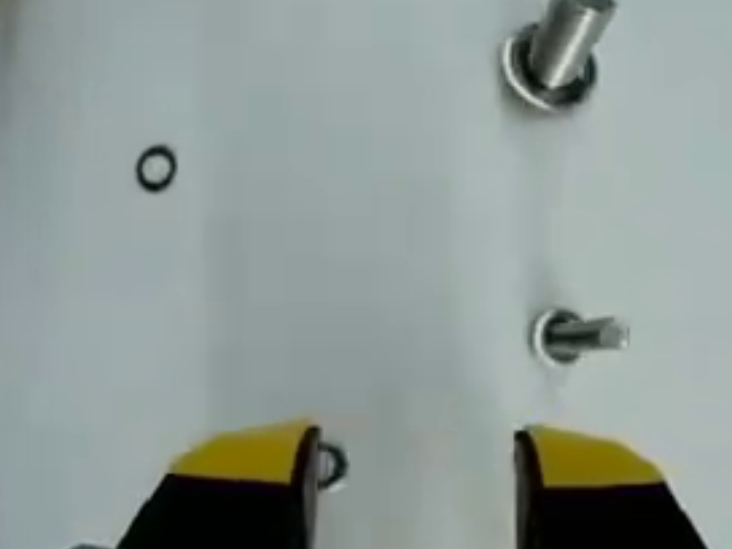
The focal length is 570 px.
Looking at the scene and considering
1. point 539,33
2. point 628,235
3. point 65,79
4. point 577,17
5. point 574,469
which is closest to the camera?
point 574,469

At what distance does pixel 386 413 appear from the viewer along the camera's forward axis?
7.75 inches

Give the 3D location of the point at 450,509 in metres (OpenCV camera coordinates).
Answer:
(0.029, 0.085, 0.191)

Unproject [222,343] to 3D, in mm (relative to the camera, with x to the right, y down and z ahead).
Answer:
(-52, 26, 203)

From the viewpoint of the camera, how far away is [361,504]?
0.634 ft

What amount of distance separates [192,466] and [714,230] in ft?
0.666

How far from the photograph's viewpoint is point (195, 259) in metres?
0.208

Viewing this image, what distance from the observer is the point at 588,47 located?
0.535 feet

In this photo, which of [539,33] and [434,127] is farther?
[434,127]

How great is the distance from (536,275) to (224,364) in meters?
0.117

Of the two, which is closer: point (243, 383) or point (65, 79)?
point (243, 383)

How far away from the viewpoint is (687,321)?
0.193 metres

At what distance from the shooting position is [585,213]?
7.92 inches

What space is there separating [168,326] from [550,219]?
147 mm

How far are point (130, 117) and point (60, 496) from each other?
0.530 feet

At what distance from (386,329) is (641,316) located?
0.095 meters

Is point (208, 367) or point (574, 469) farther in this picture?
point (208, 367)

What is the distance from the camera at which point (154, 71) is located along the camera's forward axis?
0.219 meters

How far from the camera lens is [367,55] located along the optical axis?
21.4 centimetres

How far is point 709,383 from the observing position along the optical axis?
190mm

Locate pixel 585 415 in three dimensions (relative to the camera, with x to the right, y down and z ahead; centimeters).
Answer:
(7.8, 5.3, 19.2)

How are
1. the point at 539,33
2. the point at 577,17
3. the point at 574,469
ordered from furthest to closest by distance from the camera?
1. the point at 539,33
2. the point at 577,17
3. the point at 574,469

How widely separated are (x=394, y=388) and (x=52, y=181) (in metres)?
0.164
